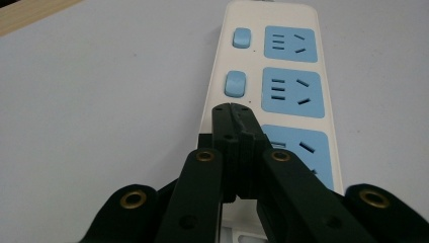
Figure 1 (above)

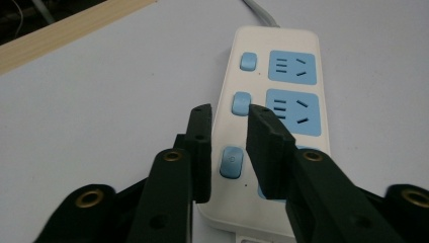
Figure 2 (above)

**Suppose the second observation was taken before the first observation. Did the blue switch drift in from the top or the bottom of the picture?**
The bottom.

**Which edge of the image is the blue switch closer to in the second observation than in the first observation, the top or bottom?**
Bottom.

